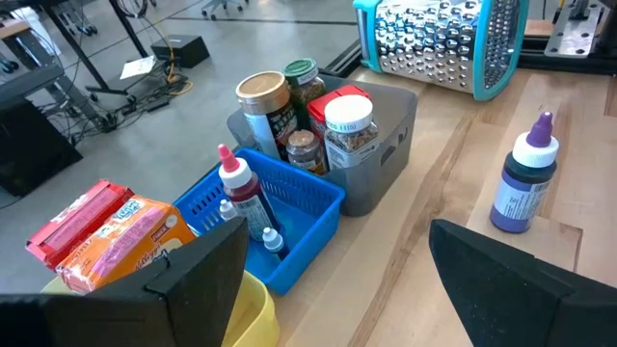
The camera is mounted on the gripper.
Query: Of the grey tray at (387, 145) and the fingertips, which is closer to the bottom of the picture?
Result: the fingertips
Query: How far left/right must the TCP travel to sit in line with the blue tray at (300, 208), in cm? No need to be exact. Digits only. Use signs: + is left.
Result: 2
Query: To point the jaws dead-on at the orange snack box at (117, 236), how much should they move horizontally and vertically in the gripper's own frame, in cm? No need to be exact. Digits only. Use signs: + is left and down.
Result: (14, 5)
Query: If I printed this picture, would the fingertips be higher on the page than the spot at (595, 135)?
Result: no
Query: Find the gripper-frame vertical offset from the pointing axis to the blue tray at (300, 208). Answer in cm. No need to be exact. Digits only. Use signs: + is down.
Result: 10
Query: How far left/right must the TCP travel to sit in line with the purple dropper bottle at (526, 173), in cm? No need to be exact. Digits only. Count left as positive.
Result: -15
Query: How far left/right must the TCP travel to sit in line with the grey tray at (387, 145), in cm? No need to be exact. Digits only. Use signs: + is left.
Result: -6
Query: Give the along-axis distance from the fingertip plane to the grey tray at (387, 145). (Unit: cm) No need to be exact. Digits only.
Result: 20
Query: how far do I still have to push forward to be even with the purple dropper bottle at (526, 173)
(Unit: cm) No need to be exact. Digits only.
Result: 13
